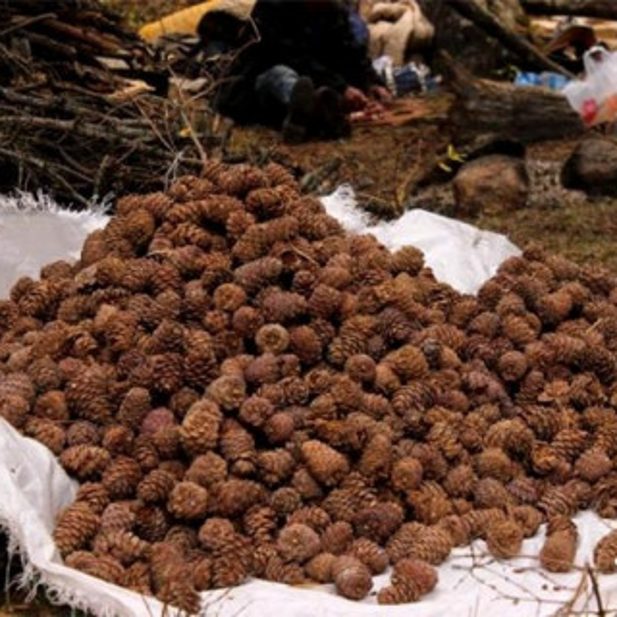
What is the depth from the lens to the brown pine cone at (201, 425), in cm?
283.2
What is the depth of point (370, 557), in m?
2.705
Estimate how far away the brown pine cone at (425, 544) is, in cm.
271.3
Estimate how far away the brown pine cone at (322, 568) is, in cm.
265.6
